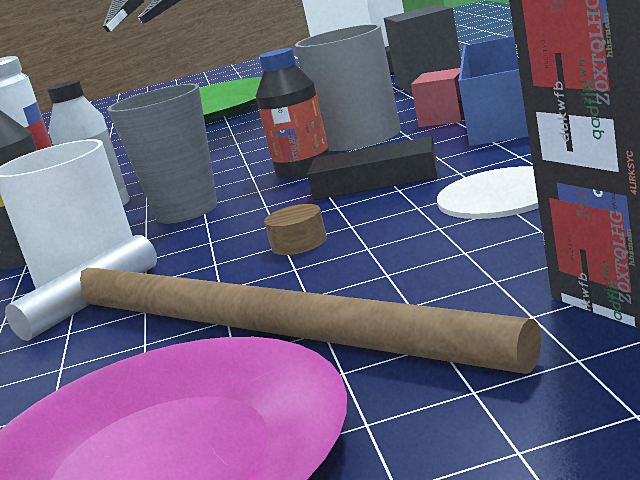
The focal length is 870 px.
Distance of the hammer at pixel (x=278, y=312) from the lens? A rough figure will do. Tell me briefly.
466 millimeters, roughly.

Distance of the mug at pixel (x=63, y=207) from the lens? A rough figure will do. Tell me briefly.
607 millimeters, roughly.

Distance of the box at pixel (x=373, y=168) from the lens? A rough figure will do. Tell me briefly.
682 millimeters, roughly.

